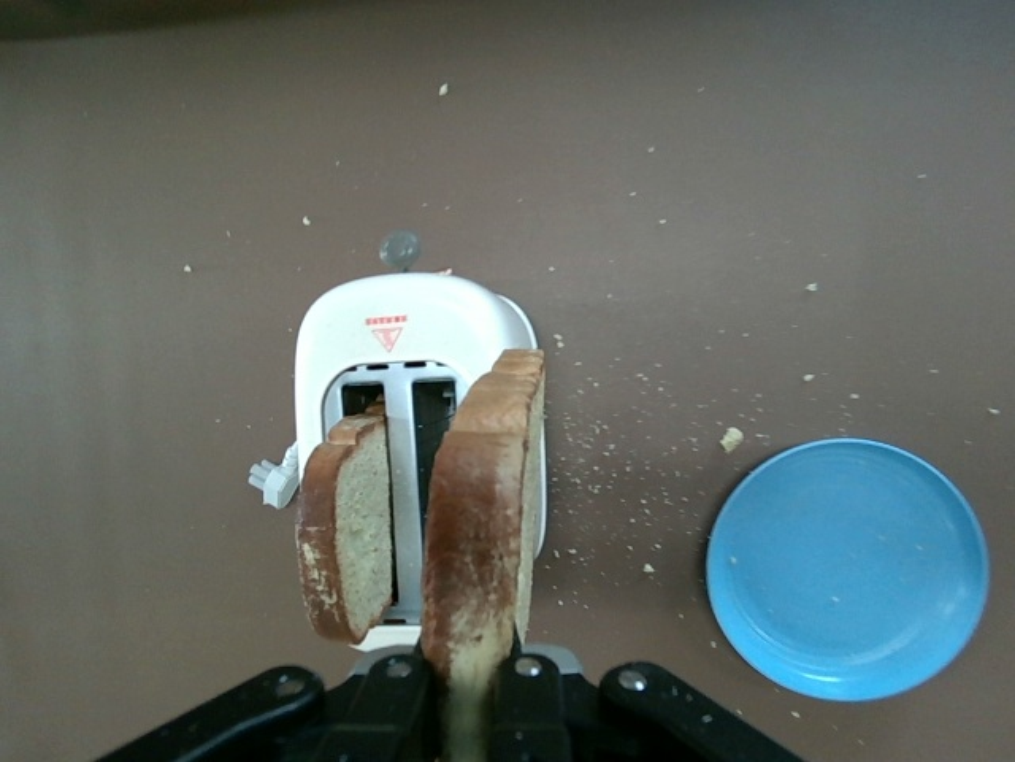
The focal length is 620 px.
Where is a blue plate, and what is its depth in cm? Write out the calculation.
Pixel: (850, 572)
Edges: (848, 438), (848, 699)
Apparent span = 699 - 438 = 261 px
True span ≈ 19.7 cm
Distance from the camera = focal length * true span / apparent span = 620 * 19.7 / 261 = 46.8 cm
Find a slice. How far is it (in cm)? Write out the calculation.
Pixel: (343, 523)
Edges: (340, 420), (347, 641)
Apparent span = sqrt((347 - 340)^2 + (641 - 420)^2) = 221 px
True span ≈ 10.7 cm
Distance from the camera = focal length * true span / apparent span = 620 * 10.7 / 221 = 30.0 cm
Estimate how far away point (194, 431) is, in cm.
53.4
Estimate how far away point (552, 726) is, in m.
0.094
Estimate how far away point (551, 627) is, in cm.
50.7
